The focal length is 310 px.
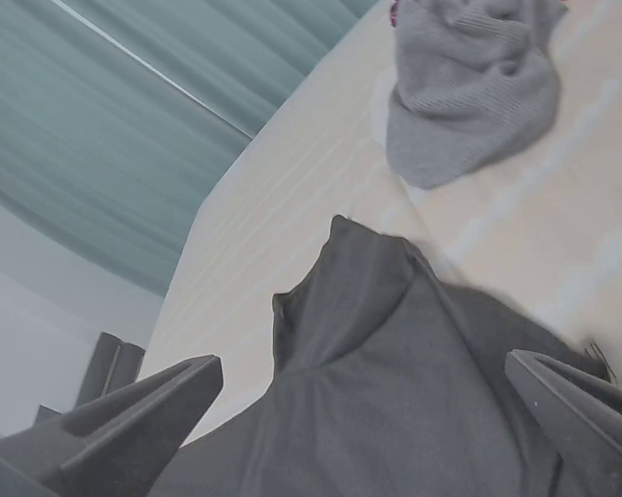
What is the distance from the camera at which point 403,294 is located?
20.8cm

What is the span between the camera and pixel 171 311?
890 millimetres

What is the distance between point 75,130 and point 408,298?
2.16m

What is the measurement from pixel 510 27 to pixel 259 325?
39.8 cm

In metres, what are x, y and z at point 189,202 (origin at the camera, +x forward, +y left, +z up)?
(1.938, 0.774, 0.277)

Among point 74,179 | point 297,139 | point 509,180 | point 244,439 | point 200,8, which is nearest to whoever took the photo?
point 509,180

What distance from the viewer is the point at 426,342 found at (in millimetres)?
183

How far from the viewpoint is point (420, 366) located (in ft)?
0.59

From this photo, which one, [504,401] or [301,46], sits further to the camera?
[301,46]

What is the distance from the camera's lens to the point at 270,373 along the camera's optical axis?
1.052 ft

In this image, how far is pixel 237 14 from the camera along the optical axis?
1.16 metres

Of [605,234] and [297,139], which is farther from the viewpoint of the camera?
[297,139]

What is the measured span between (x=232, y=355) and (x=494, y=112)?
40.5 centimetres

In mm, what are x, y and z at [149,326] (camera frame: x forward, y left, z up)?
(2459, 1326, -655)

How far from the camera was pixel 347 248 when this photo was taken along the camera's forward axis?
29.4 centimetres

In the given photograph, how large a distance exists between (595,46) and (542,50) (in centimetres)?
4.6

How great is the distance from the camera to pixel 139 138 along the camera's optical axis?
162.4 centimetres

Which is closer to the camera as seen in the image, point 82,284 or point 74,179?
point 74,179

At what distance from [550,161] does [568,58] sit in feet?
0.36

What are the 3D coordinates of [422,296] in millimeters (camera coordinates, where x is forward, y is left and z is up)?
(197, -72, -33)

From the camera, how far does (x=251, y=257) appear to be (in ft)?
1.74

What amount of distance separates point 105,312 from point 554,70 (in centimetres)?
273.6

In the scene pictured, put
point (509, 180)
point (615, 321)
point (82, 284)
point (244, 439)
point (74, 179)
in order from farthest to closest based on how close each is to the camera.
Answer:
1. point (82, 284)
2. point (74, 179)
3. point (244, 439)
4. point (509, 180)
5. point (615, 321)
